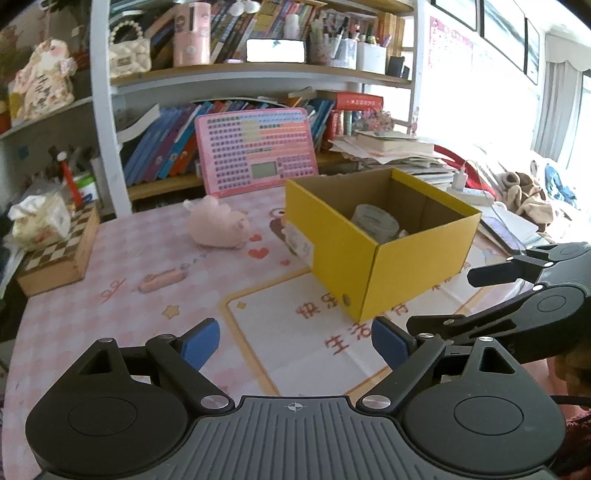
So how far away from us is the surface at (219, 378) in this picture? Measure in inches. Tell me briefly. The range from the camera to the surface at (219, 378) is 10.6 in.
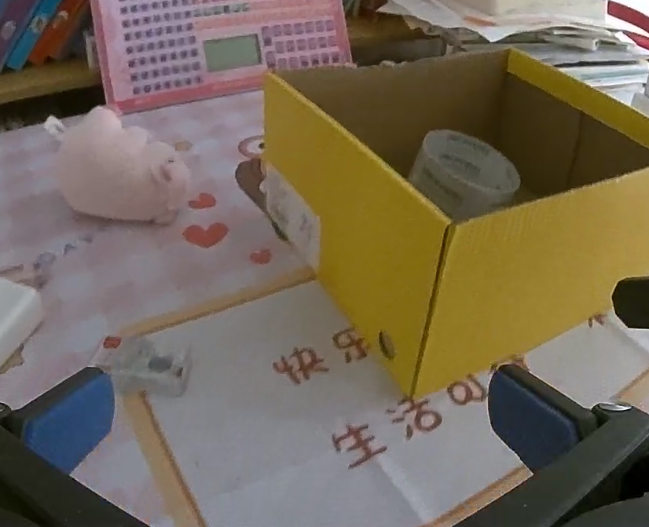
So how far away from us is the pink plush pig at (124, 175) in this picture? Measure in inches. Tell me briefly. The range from the camera to the pink plush pig at (124, 175) is 16.7 in.
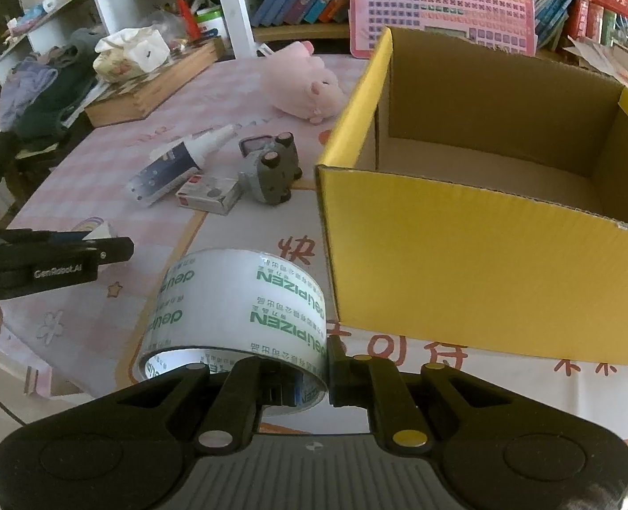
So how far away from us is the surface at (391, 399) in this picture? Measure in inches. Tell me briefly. The range from the camera to the surface at (391, 399) is 2.7 in.
